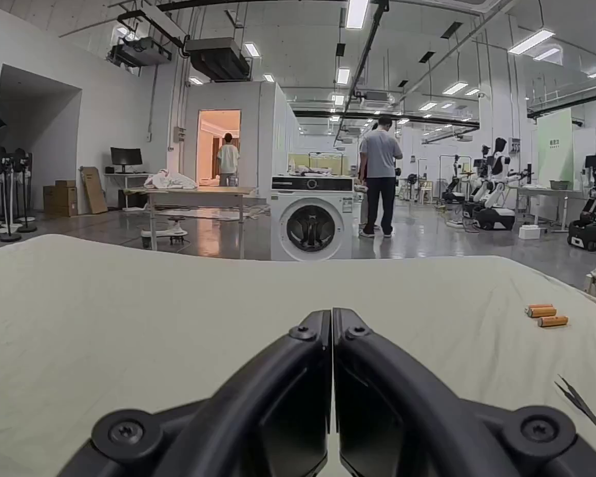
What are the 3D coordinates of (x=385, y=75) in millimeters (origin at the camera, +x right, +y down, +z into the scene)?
(2944, -5558, 8576)

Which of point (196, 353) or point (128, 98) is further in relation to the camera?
point (128, 98)

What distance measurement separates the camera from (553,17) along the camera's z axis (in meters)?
3.717

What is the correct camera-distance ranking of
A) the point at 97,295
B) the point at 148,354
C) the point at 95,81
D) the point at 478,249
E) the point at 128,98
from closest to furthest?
the point at 148,354
the point at 97,295
the point at 478,249
the point at 95,81
the point at 128,98

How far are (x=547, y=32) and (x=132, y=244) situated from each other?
690.5 centimetres

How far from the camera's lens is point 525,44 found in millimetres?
3266

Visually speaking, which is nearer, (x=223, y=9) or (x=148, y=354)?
(x=148, y=354)

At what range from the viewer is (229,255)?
3075 mm

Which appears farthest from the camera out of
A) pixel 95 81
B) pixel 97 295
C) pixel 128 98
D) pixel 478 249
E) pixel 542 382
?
pixel 128 98

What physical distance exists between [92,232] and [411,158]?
7.572 m

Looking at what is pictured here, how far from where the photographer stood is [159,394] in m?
0.369

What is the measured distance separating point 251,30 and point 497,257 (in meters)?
8.858

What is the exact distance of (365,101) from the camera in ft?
25.313

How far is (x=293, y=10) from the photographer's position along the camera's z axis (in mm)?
6047

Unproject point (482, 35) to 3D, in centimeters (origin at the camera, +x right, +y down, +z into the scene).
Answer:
(457.3, -497.3, 503.6)

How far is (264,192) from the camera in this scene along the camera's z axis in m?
6.953

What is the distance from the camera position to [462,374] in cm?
39.2

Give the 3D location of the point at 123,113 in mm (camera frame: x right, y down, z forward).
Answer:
(-4000, -2566, 5427)

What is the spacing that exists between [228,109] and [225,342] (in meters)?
7.143

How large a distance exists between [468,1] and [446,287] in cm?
398.9

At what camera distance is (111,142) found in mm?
5243

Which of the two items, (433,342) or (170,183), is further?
(170,183)

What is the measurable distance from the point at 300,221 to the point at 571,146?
15.335 ft
